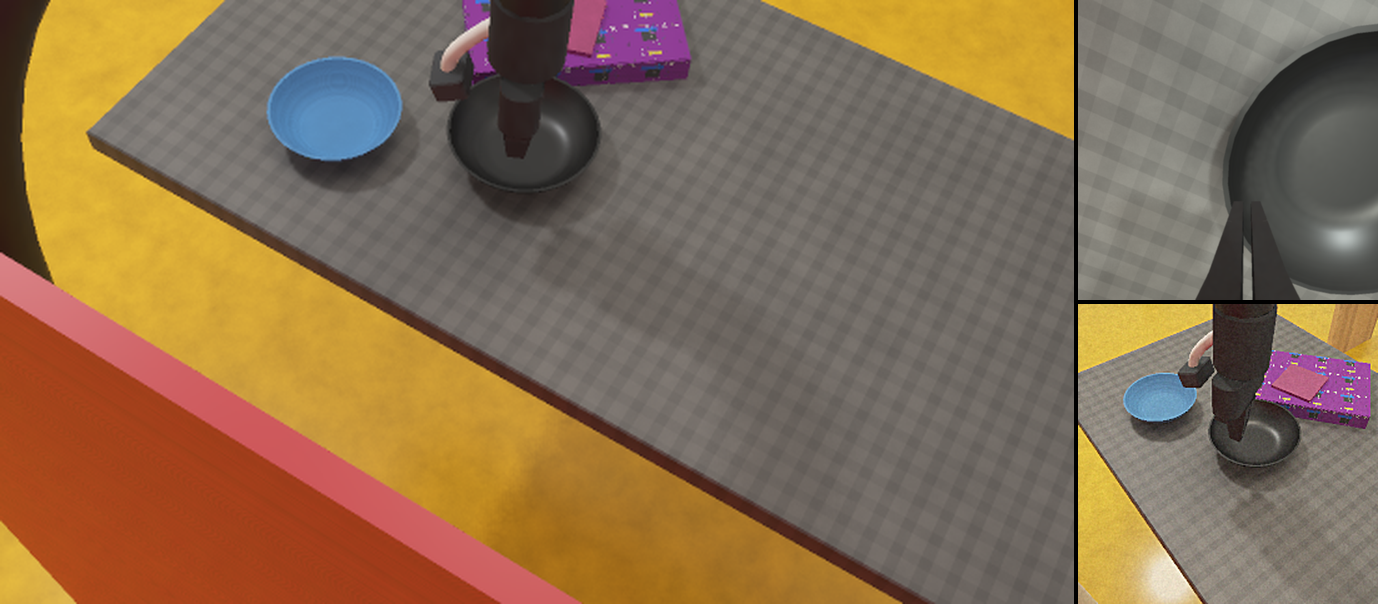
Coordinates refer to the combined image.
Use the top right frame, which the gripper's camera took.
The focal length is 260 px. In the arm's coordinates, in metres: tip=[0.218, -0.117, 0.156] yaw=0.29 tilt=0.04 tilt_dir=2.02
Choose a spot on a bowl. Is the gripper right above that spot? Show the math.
Bowl: at (1372, 156)
Where the gripper would land: (1247, 166)
Gap right in the picture ~ 0.083 m
Gap up in the picture ~ 0.000 m
Picture right, in the arm's axes = (cos(yaw), sin(yaw)) = (cos(0.29), sin(0.29)) = (0.958, 0.286)
Picture up, in the arm's axes = (-sin(yaw), cos(yaw)) = (-0.286, 0.958)
Move = gap right * picture right + gap up * picture up = 0.083 * (0.958, 0.286) + 0.000 * (-0.286, 0.958) = (0.080, 0.024) m
New position = tip + move = (0.218, -0.117) + (0.080, 0.024) = (0.298, -0.093) m
Distance to move = sqrt(0.080**2 + 0.024**2) = 0.084 m
Lined up (within 0.02 m)? 0.084 >= 0.02, so no
